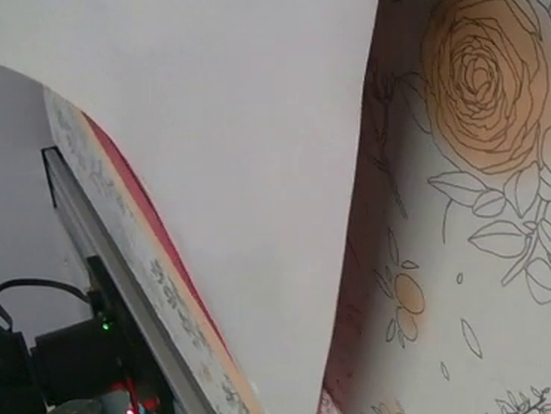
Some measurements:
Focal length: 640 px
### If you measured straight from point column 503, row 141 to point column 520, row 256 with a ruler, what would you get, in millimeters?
24 mm

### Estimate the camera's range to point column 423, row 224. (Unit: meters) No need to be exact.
0.15 m

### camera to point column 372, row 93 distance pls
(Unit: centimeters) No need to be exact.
16 cm

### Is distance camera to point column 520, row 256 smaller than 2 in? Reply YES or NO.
NO

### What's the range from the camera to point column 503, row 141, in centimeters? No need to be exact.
12 cm

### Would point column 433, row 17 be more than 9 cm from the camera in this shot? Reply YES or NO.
YES

